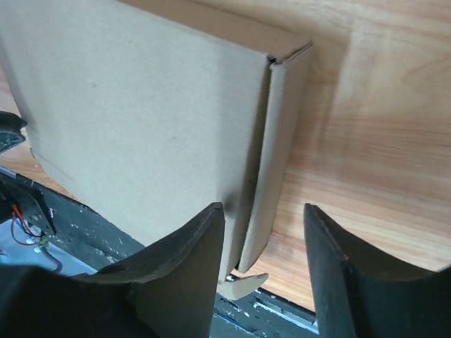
Seen from the wrist camera, the cardboard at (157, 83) is offset from the fingertips by 44 mm to the left.
The z-distance from the camera to the cardboard is 141 mm.
